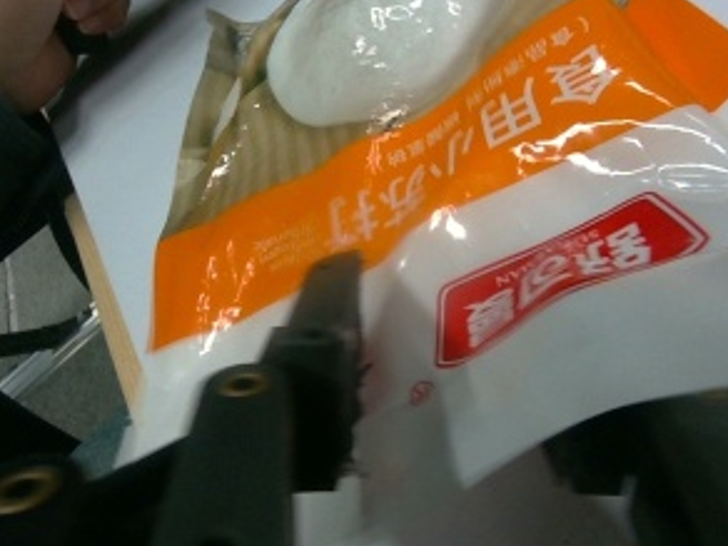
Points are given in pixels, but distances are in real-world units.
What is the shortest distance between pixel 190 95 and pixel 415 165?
13.8 cm

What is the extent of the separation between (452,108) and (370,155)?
0.092 feet

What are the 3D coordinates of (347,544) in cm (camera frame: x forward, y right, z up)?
(9.1, -0.3, -4.6)

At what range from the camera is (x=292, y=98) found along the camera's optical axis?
0.591ft

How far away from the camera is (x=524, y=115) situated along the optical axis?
112mm

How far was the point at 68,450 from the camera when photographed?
0.418 meters

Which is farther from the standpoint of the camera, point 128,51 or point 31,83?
point 128,51

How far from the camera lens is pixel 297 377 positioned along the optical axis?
0.251 ft

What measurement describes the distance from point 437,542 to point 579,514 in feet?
0.080

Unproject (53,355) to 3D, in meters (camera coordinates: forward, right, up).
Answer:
(1.235, -0.693, -0.184)

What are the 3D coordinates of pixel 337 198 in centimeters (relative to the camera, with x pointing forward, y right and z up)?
(15.3, -0.7, 2.1)

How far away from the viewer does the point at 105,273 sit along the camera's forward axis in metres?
0.201

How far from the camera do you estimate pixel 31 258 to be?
57.25 inches

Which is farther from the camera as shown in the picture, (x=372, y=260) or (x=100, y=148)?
(x=100, y=148)

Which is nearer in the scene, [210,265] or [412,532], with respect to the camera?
[412,532]

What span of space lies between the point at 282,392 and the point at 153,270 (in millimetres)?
129

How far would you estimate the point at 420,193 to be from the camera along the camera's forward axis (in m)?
0.128

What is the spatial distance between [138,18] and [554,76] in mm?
263

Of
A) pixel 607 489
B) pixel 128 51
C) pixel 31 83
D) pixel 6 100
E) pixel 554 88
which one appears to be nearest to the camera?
pixel 607 489

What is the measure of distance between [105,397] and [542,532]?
3.952 ft

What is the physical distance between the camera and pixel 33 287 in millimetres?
1375

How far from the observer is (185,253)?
0.177 m

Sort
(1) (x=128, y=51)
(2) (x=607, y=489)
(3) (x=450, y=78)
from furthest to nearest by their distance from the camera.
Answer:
(1) (x=128, y=51)
(3) (x=450, y=78)
(2) (x=607, y=489)
